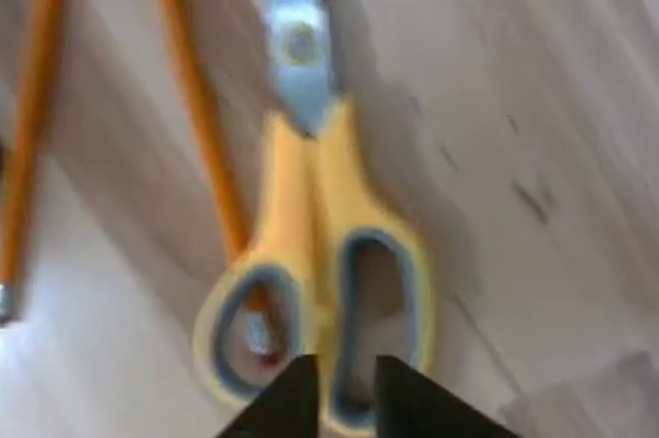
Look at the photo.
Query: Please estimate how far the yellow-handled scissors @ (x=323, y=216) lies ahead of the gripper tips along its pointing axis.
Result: 5.3 centimetres
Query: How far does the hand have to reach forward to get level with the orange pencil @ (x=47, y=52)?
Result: 9.2 centimetres
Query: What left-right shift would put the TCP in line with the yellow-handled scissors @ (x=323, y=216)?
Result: Left: 0.6 centimetres
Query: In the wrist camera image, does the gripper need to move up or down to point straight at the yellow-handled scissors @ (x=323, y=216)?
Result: Up
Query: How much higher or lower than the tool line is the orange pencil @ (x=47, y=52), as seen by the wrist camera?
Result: Up: 6.8 centimetres
